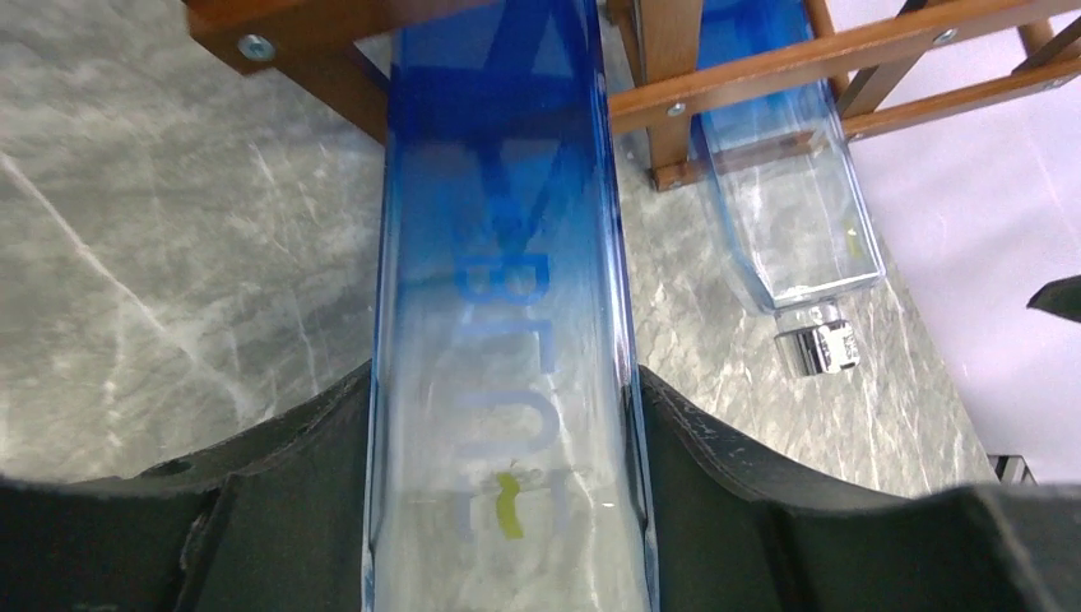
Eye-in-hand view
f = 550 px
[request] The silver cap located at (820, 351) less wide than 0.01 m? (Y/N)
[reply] N
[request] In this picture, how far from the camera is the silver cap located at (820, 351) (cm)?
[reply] 25.2
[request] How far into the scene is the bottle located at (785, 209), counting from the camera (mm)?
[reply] 254
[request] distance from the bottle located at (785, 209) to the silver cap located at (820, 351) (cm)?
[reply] 6.7
